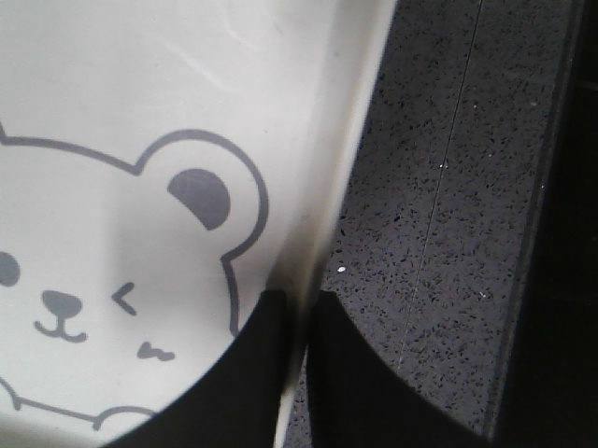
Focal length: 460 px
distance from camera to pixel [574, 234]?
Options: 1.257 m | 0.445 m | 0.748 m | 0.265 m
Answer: 0.265 m
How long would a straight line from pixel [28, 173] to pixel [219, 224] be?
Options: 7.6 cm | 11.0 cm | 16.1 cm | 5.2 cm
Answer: 5.2 cm
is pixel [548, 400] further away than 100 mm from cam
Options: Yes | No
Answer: Yes
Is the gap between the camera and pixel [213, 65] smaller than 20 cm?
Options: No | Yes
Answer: Yes
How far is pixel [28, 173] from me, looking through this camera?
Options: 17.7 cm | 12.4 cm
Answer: 12.4 cm
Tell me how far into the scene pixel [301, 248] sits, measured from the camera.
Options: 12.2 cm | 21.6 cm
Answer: 12.2 cm
